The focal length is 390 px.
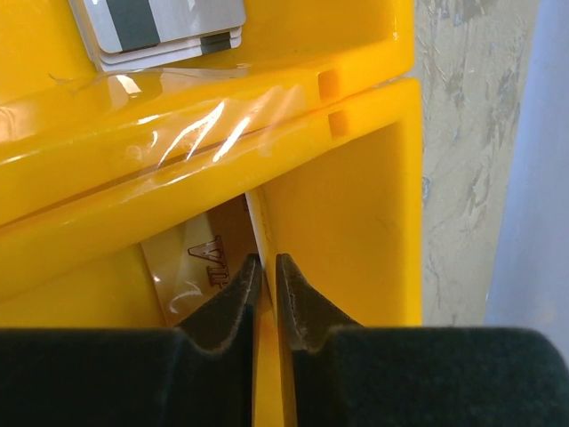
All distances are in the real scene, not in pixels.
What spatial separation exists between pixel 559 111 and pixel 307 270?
0.323 metres

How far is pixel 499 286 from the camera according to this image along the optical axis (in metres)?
0.406

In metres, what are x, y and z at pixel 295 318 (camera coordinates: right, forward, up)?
(0.002, 0.082, -0.022)

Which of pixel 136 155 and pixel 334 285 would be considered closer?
pixel 136 155

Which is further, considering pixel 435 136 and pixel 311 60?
pixel 435 136

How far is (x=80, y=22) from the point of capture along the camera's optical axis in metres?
0.114

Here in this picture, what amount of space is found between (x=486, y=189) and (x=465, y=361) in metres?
0.346

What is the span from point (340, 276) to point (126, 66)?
4.19 inches

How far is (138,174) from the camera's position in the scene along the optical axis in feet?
0.223

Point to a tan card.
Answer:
(200, 261)

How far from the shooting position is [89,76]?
4.77 inches

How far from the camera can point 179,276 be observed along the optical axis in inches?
6.12

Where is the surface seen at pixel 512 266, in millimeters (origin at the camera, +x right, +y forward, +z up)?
(234, 401, -55)

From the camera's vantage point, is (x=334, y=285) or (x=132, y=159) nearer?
(x=132, y=159)

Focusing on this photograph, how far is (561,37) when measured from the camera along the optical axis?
1.108 feet

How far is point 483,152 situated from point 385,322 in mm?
228

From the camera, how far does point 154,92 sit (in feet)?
0.261

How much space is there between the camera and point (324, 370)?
3.9 cm
